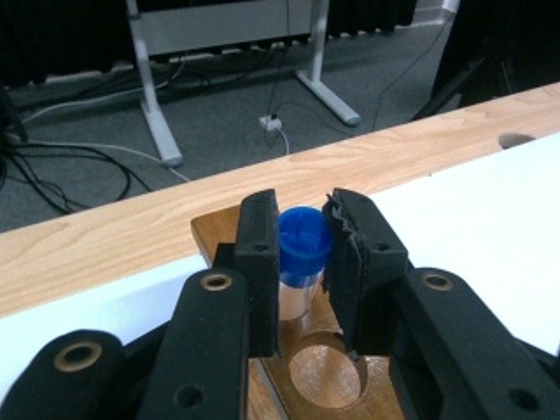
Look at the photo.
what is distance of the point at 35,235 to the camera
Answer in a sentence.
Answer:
The point at 35,235 sits about 28.0 cm away.
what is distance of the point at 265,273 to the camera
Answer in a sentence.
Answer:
The point at 265,273 sits about 7.5 cm away.
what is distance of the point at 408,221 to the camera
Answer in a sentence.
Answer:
The point at 408,221 sits about 28.0 cm away.
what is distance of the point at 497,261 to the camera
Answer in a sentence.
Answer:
The point at 497,261 sits about 25.6 cm away.
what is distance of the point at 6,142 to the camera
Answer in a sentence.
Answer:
The point at 6,142 sits about 134.9 cm away.
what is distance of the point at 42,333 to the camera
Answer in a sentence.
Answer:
The point at 42,333 sits about 20.4 cm away.
